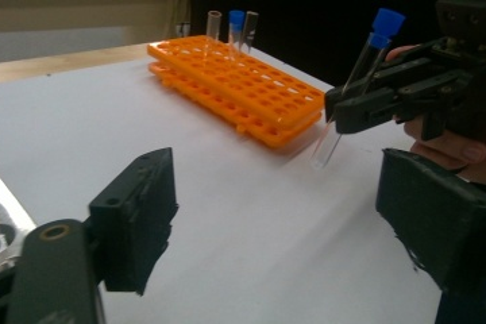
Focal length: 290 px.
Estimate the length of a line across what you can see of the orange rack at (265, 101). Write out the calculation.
True size ≈ 25.0 cm
Edges: (147, 45), (309, 126)
Size in pixels = √((309 − 147)² + (126 − 45)²) = 181 px
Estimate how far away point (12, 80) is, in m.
0.394
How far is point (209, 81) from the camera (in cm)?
36.6
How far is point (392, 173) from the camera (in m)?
0.095
